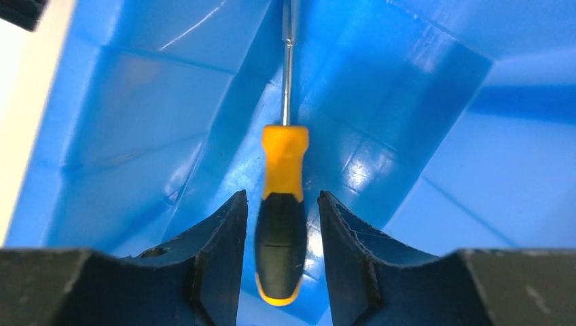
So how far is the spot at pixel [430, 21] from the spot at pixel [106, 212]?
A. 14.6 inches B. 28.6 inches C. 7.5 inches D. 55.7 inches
C
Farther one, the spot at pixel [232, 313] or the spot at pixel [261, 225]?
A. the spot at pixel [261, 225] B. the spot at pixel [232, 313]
A
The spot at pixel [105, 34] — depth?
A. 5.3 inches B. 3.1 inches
B
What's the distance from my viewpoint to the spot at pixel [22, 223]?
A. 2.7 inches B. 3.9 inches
B
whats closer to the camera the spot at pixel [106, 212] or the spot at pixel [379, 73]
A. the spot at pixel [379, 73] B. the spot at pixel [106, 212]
B
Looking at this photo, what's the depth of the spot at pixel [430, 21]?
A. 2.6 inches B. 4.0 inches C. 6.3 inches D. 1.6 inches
C
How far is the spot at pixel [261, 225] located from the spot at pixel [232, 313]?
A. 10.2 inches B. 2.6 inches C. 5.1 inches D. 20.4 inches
B
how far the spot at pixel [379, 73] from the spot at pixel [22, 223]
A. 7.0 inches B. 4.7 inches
A
